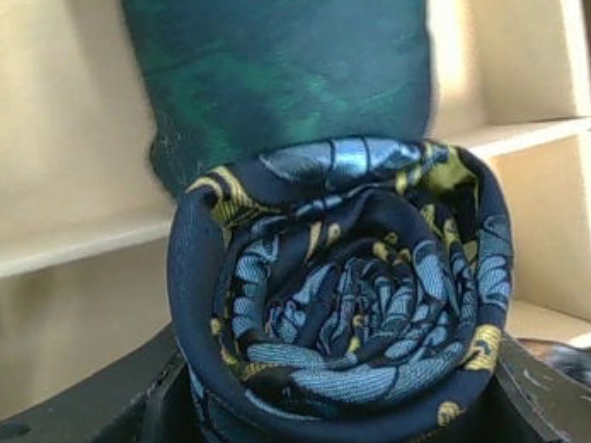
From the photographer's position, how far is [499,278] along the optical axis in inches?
3.82

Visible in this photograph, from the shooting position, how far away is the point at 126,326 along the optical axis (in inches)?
7.08

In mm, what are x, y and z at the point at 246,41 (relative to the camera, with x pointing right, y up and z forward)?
(-9, 32, 119)

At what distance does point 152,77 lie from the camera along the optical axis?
13.2 cm

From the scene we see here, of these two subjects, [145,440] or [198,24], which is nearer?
[145,440]

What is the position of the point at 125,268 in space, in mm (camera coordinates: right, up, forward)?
(-44, -12, 178)

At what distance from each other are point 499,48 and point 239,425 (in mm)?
149

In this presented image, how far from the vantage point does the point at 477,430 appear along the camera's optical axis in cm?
7.7

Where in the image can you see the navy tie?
(348,275)

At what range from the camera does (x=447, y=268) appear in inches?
4.02

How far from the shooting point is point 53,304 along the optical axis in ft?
0.57

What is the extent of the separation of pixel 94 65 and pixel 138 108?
0.048 ft

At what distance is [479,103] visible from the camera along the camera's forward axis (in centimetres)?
20.5

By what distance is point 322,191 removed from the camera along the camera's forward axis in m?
0.11

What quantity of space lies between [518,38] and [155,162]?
10.7 centimetres

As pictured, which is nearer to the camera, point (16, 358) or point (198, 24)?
point (198, 24)

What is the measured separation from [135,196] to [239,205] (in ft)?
0.27

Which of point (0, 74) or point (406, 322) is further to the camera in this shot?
point (0, 74)
